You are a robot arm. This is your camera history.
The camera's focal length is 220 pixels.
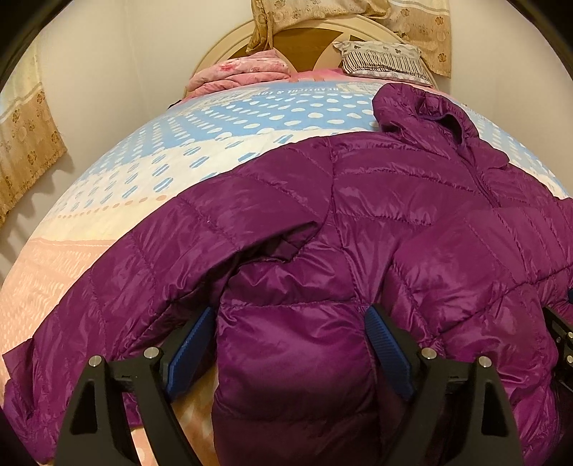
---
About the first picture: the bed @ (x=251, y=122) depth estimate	0.38 meters.
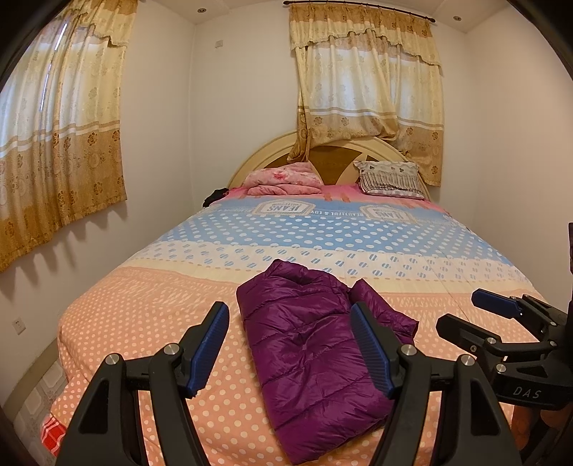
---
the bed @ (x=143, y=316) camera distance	0.41 meters.
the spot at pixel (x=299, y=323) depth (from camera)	0.31 meters.
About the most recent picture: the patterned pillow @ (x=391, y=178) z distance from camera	1.62 meters.
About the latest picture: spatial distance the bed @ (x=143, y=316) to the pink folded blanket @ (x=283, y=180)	1.33 meters.
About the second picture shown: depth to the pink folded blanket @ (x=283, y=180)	1.54 meters.
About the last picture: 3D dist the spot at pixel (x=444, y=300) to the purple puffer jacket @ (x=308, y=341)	0.41 meters.
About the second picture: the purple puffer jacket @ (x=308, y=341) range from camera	0.29 meters.
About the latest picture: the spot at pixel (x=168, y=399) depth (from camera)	0.05 meters.
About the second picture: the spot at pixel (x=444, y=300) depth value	0.46 meters.
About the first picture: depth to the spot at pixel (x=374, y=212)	0.14 meters.
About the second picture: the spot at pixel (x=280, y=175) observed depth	1.55 meters.
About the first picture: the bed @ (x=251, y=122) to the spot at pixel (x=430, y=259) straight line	0.40 meters.
